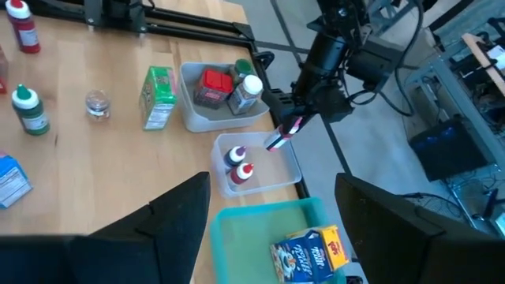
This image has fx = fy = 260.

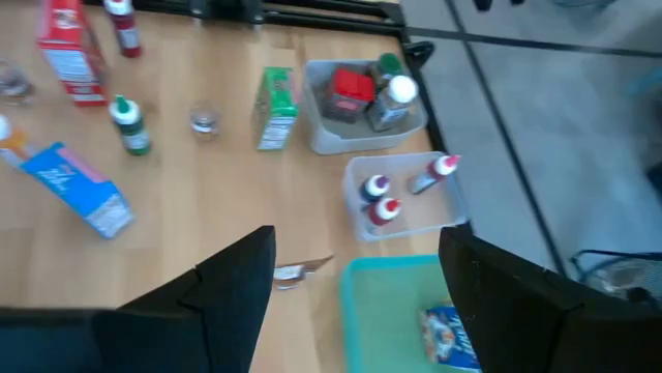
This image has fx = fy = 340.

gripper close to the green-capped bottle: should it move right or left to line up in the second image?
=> Left.
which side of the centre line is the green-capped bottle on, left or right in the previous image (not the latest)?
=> Left.
